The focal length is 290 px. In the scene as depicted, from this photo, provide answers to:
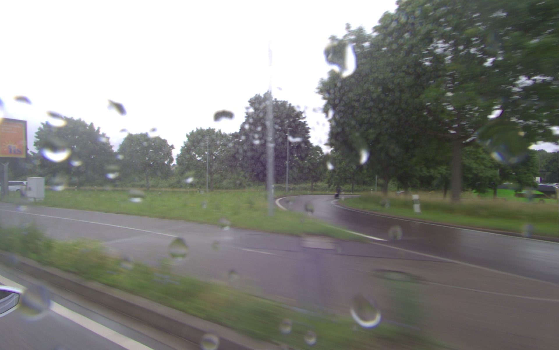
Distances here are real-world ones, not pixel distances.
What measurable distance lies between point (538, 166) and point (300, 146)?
136 feet

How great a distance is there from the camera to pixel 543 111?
36.8 ft

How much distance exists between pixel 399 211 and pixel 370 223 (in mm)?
5847

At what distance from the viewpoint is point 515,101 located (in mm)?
13343

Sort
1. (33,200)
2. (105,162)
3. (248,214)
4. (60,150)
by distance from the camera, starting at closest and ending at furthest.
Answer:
(248,214)
(33,200)
(60,150)
(105,162)

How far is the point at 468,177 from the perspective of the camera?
152 ft

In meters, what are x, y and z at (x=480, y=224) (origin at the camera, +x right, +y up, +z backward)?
(7.85, -1.66, -11.19)

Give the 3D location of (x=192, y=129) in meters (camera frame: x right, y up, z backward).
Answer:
(-17.69, 9.81, -58.09)

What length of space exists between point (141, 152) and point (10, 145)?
109ft

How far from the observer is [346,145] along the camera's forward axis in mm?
30378

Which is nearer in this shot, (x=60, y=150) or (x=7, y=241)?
(x=7, y=241)

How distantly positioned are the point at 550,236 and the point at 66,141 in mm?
57405

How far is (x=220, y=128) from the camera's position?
57.7 meters

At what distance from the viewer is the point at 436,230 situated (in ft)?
34.1

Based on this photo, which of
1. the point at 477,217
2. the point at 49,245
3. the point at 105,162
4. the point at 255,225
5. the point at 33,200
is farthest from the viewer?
the point at 105,162

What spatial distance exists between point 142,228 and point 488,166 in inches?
2207

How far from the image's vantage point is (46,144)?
1731 inches

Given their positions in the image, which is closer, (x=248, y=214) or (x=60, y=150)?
(x=248, y=214)

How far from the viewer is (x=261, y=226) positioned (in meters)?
8.06

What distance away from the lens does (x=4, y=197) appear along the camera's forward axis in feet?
57.2

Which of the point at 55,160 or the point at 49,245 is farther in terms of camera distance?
the point at 55,160

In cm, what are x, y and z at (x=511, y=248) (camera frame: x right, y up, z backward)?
(602, -169, -742)

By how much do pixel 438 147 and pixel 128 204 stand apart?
18.6m
